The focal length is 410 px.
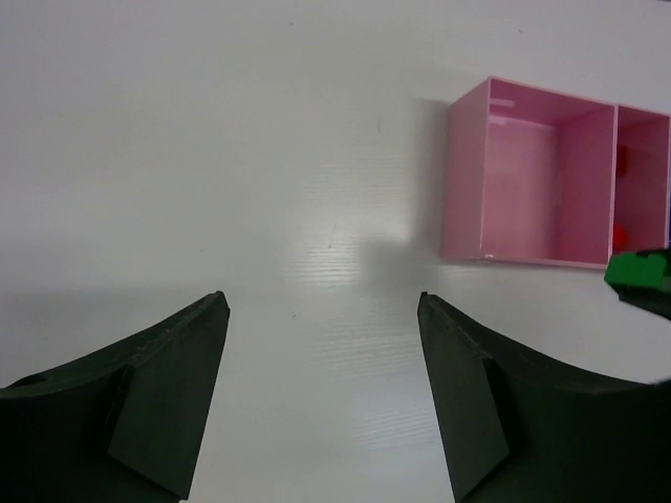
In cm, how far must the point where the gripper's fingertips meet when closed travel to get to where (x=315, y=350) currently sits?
25.2

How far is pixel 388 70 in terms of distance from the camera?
0.419m

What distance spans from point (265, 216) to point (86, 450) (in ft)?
1.053

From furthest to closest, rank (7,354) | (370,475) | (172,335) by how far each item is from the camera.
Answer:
1. (370,475)
2. (7,354)
3. (172,335)

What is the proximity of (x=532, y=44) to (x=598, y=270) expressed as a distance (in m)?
0.275

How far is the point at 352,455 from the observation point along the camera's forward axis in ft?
1.296

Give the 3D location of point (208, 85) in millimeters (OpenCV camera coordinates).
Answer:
(-119, -152, 371)

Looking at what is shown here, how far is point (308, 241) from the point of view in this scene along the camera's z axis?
39.1cm

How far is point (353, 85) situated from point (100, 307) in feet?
1.016

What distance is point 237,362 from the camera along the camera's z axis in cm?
37.0

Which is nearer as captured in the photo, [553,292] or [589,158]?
[589,158]

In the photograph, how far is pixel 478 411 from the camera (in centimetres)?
8.8

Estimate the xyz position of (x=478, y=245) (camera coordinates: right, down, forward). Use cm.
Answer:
(12.3, -0.6, 36.3)

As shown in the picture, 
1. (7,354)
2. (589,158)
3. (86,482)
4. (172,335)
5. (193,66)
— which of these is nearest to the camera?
(86,482)

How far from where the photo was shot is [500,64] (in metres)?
0.456

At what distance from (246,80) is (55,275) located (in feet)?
0.776

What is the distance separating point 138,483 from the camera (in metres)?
0.086

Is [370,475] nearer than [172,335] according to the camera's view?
No

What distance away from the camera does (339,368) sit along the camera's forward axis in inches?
15.53

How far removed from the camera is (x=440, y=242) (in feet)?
1.405

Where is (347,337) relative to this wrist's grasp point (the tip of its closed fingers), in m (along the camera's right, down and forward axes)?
(0.015, 0.065, 0.249)

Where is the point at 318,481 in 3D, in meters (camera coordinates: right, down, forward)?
(-0.020, 0.217, 0.385)

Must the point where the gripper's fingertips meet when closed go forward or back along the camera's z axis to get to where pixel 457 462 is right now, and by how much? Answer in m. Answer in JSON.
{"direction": "back", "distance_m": 0.044}

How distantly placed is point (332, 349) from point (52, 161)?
0.955 ft

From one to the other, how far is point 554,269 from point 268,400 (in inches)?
13.51

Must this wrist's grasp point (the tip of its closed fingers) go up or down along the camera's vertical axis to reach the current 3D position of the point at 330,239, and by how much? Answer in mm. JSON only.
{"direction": "up", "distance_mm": 31}

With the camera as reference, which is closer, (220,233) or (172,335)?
(172,335)
